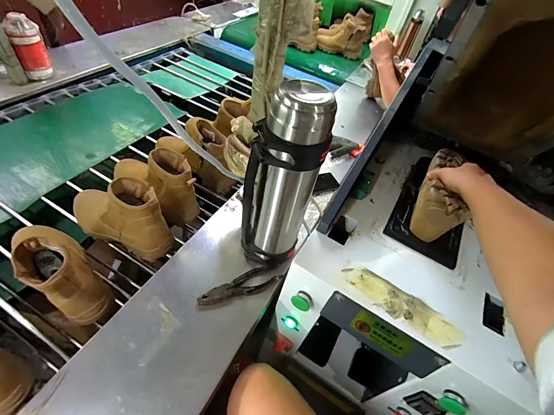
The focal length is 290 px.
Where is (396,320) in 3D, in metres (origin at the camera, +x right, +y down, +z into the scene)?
(0.203, 0.191, 0.492)

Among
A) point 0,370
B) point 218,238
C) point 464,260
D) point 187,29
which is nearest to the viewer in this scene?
point 0,370

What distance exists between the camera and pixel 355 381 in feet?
2.57

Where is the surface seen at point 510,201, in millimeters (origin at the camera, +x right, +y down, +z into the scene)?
(338, -8, 420)

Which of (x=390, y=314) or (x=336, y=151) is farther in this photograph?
(x=336, y=151)

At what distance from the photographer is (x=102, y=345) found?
1.725 feet

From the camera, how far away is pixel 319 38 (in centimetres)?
180.9

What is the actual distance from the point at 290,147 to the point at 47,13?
5.647ft

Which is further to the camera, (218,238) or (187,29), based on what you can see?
(187,29)

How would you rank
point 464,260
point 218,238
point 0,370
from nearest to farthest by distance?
1. point 0,370
2. point 464,260
3. point 218,238

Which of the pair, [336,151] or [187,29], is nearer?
[336,151]

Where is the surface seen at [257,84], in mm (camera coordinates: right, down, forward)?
(-38, -239, 563)

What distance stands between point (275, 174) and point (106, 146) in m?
0.72

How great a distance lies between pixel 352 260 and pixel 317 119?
0.912ft

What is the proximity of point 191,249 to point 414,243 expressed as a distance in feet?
1.65

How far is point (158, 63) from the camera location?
1.45m

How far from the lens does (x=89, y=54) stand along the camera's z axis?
132.9 centimetres

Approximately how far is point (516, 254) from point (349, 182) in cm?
30.6

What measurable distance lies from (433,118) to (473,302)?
1.458ft

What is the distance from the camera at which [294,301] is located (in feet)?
1.87

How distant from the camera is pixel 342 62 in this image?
69.45 inches

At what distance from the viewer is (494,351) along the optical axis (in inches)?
18.92

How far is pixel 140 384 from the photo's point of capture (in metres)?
0.50
